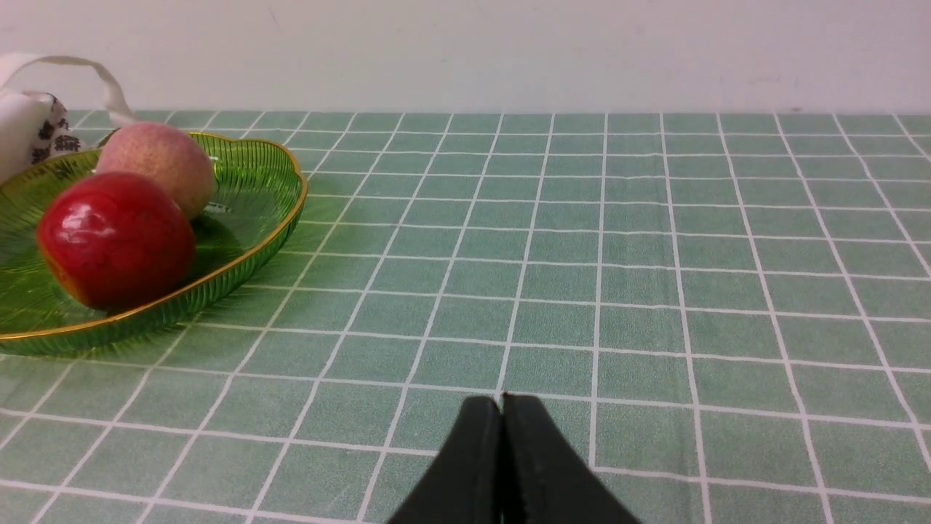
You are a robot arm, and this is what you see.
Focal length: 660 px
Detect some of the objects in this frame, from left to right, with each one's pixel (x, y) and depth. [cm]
1. red apple: [114, 241]; 36.1 cm
2. pink peach: [164, 153]; 43.2 cm
3. green plate: [258, 201]; 49.9 cm

